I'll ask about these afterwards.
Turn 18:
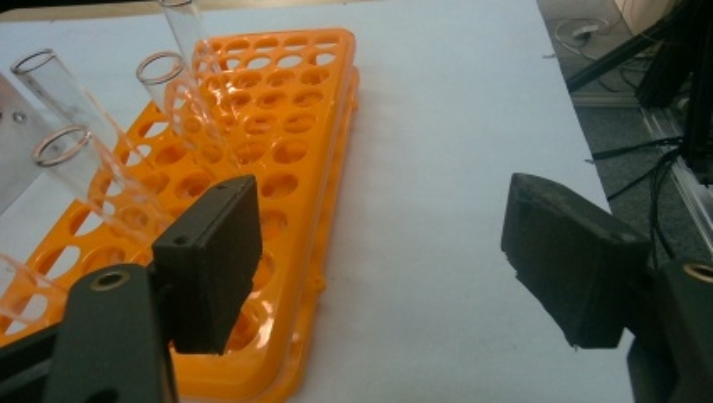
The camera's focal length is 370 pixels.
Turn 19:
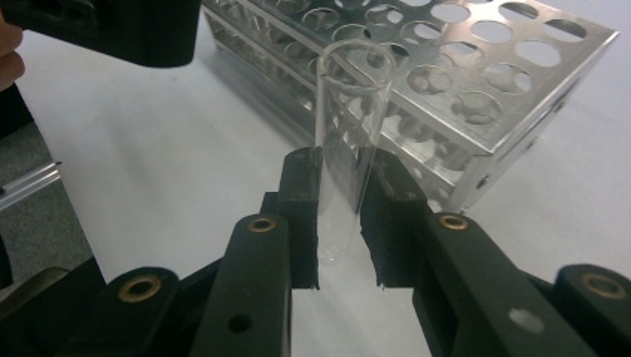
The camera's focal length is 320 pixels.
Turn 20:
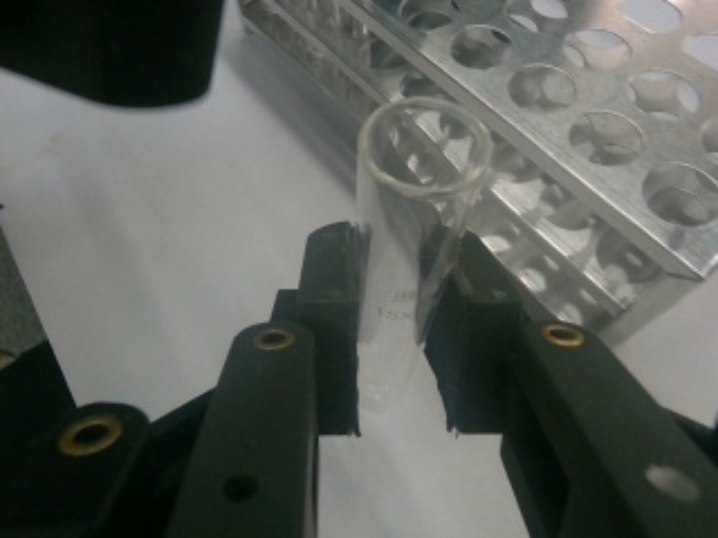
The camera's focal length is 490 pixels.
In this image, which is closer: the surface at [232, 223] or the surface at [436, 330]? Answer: surface at [436, 330]
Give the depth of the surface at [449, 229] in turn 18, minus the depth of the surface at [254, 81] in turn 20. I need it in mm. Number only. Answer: -47
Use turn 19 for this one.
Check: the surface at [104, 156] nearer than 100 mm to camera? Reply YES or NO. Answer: NO
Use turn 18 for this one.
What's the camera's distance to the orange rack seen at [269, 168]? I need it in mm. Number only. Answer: 175
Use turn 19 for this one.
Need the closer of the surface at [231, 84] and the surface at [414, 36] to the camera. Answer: surface at [414, 36]
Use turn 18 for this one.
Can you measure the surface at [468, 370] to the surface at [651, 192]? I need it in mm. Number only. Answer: 1193
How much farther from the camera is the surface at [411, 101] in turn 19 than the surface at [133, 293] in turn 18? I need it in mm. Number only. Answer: 68
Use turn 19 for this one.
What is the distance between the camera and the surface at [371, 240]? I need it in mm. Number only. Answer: 91
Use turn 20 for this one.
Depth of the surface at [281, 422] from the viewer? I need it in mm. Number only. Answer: 58
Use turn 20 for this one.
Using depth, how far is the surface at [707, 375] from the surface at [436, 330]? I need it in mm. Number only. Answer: 132
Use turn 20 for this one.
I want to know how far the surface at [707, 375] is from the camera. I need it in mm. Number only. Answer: 168
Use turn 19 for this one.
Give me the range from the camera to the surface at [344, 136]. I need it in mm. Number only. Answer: 74
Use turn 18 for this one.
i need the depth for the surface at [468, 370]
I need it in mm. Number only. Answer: 152
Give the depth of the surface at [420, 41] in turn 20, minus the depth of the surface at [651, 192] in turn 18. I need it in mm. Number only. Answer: -884
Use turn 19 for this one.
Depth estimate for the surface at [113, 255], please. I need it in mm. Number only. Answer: 183
